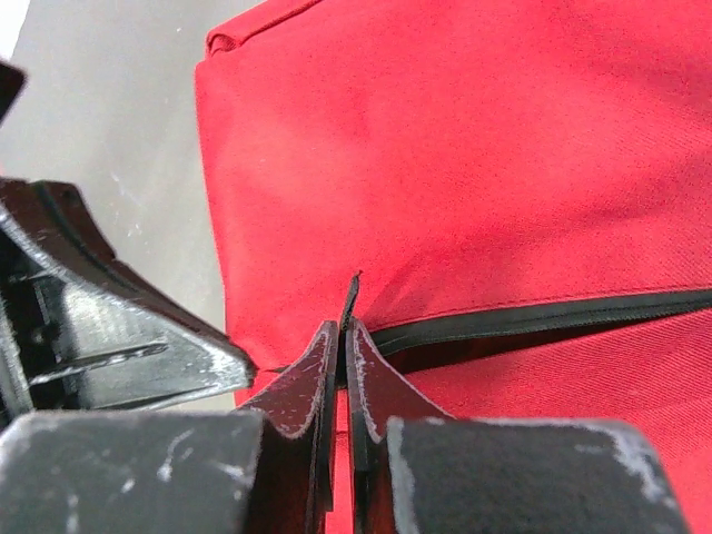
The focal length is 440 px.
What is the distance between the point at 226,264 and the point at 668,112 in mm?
185

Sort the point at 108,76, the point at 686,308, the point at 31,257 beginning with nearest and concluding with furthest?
1. the point at 686,308
2. the point at 31,257
3. the point at 108,76

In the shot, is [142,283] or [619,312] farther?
[142,283]

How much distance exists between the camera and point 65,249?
17.0cm

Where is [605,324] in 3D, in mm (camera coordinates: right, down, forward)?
(86, 19, 149)

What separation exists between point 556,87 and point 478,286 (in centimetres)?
8.1

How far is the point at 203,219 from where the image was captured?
0.377m

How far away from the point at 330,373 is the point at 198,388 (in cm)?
9.8

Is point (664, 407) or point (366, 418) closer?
point (366, 418)

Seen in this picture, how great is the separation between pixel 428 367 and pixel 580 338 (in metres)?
0.056

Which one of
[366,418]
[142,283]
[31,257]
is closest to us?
[366,418]

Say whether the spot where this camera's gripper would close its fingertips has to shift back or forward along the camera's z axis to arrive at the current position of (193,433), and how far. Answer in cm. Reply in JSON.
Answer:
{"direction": "back", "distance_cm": 11.6}

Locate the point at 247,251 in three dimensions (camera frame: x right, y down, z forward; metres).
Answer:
(-0.049, -0.009, 0.199)

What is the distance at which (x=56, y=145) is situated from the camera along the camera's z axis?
1.516 ft

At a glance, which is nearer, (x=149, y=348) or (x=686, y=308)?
(x=686, y=308)

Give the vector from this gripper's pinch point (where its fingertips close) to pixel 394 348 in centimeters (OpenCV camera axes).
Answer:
(1.8, 0.9, 1.5)

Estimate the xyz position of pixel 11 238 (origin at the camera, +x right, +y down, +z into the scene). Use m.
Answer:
(-0.129, -0.012, 0.162)

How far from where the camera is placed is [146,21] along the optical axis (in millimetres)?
427

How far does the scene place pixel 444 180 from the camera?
172mm

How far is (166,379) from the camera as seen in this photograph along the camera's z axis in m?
0.176

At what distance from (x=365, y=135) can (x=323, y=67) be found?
0.042 m

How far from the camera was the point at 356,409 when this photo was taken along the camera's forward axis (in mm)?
79

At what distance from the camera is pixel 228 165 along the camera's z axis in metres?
0.210

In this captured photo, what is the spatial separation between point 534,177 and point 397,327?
75mm

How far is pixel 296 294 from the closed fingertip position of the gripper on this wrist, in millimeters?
42

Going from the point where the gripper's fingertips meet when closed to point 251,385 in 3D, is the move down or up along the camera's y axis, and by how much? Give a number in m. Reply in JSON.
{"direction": "down", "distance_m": 0.028}

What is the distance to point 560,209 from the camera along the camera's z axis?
153 mm
